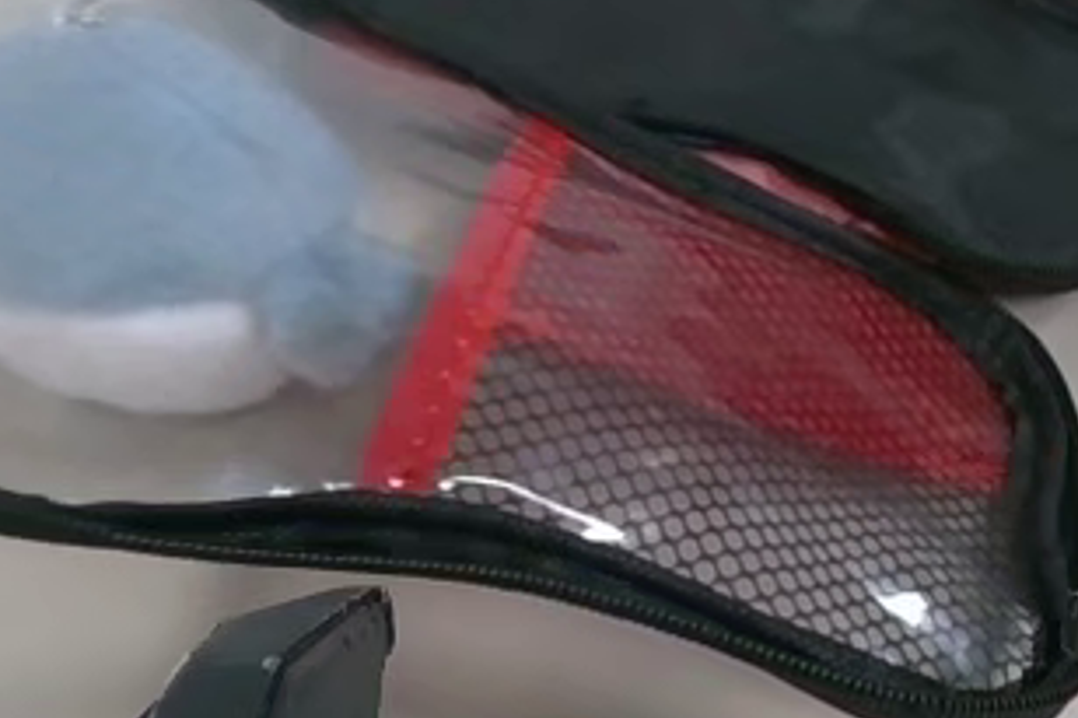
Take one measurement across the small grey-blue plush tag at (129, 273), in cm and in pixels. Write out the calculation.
True size ~ 6.4 cm
Endpoints: (56, 391), (258, 67)
Size in pixels = sqrt((258 - 56)**2 + (391 - 67)**2) = 382 px
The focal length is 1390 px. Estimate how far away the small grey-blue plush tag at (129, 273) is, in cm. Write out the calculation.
Distance from the camera = focal length * true size / size in pixels = 1390 * 6.4 / 382 = 23.3 cm
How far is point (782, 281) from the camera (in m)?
0.251
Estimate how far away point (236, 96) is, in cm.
22.7
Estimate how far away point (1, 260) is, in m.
0.213
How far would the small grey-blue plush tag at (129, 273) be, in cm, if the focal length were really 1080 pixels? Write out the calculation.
Distance from the camera = focal length * true size / size in pixels = 1080 * 6.4 / 382 = 18.1 cm
